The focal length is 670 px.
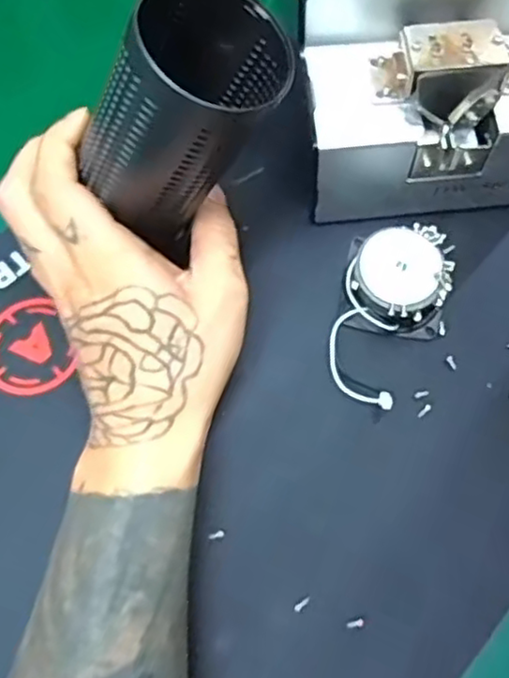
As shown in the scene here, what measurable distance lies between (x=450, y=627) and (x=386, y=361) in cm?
11.7

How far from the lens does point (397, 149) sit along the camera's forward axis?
0.949 ft

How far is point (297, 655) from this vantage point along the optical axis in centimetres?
30.1

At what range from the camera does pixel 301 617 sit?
1.003 feet

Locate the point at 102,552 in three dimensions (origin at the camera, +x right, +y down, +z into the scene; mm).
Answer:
(-52, 73, 265)

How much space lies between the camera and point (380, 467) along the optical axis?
322 millimetres

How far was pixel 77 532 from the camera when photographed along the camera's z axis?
276 millimetres

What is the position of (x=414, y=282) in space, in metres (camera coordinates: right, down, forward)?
(0.078, -0.028, 0.317)

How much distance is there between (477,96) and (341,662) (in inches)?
9.71

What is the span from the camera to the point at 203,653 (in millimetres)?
304

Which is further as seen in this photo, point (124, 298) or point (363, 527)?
point (363, 527)

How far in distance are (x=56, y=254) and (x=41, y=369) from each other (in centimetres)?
8.7

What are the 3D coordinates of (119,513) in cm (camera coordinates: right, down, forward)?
(-4.7, 6.1, 26.8)

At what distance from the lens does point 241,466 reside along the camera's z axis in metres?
0.323

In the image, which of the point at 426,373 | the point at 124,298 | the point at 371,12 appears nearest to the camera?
the point at 124,298

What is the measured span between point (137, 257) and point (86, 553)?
0.108 meters

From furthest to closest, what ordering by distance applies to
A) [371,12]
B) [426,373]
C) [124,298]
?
[426,373] > [371,12] > [124,298]

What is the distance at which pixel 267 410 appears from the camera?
0.328m

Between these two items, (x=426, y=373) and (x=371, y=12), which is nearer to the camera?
(x=371, y=12)

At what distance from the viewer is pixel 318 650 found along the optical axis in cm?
30.1

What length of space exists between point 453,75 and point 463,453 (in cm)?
17.5

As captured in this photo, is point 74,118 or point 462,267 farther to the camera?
point 462,267

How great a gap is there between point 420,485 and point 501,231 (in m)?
0.141
